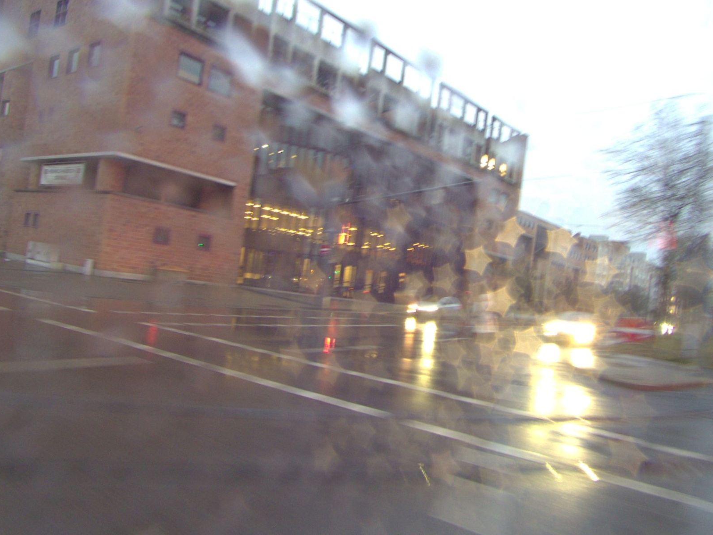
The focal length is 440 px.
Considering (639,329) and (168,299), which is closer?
(639,329)

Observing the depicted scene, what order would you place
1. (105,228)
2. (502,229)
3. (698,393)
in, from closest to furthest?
(698,393), (105,228), (502,229)

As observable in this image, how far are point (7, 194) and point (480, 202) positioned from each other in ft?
129

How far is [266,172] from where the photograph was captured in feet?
98.9

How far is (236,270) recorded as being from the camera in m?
29.1

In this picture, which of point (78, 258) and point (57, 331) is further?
point (78, 258)

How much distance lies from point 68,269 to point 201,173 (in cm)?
914

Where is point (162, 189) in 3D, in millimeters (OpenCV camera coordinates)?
(-13523, -5264, 31954)

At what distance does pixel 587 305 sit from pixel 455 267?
1189 inches

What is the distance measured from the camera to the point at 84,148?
26829 millimetres

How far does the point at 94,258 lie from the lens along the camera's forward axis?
24.9m

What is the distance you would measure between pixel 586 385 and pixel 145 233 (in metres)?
23.9

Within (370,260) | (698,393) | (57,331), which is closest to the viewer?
(57,331)

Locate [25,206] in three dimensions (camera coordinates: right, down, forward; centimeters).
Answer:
(-2177, -387, 3064)

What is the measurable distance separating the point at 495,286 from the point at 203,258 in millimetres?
31393

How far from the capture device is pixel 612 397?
8.00 metres

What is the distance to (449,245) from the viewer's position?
38.6m

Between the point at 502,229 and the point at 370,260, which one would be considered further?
the point at 502,229

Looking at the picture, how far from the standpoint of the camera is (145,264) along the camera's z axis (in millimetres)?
25822

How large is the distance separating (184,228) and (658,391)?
25.0 m

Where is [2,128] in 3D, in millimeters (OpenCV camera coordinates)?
(-25614, -9674, 33995)

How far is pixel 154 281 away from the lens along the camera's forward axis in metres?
26.2

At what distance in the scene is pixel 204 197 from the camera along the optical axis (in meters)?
30.1
